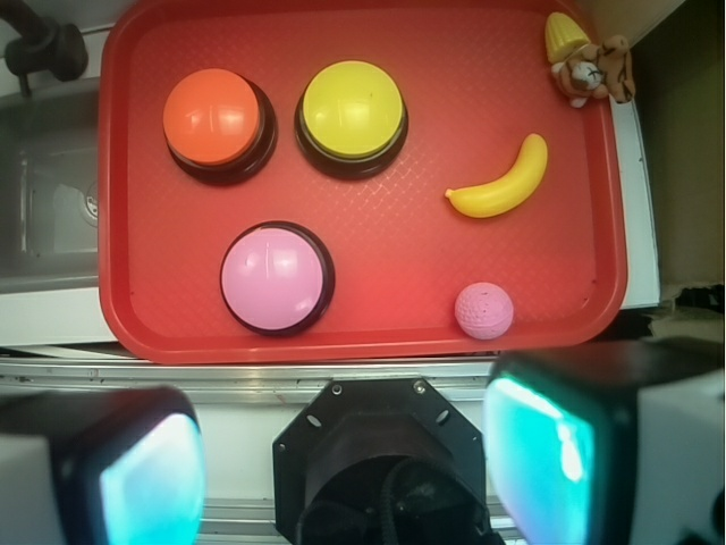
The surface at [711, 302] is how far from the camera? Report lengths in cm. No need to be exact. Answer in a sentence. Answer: Seen from the camera, the surface at [711, 302] lies at a depth of 26 cm.
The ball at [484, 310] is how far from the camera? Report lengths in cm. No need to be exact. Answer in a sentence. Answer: Seen from the camera, the ball at [484, 310] lies at a depth of 26 cm.
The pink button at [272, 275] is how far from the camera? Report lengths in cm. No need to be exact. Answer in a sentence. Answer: Seen from the camera, the pink button at [272, 275] lies at a depth of 26 cm.
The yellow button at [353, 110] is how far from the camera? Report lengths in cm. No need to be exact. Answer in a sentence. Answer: Seen from the camera, the yellow button at [353, 110] lies at a depth of 25 cm.
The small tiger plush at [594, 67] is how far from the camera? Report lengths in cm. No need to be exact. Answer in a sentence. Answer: Seen from the camera, the small tiger plush at [594, 67] lies at a depth of 27 cm.
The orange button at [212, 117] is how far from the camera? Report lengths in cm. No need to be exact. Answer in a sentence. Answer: Seen from the camera, the orange button at [212, 117] lies at a depth of 25 cm.
